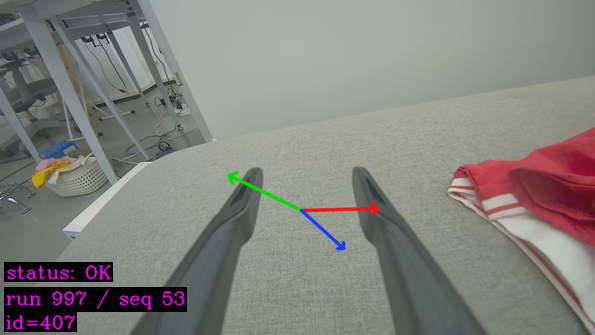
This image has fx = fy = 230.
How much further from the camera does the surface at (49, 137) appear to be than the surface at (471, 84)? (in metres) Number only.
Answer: 1.458
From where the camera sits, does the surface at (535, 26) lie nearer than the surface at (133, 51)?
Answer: Yes
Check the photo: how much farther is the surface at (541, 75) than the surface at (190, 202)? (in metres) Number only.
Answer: 0.282
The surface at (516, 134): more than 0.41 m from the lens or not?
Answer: No
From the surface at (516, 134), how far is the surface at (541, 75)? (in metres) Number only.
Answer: 0.537
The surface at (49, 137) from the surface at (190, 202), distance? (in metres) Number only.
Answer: 2.866
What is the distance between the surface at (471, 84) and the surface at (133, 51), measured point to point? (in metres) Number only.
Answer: 3.064
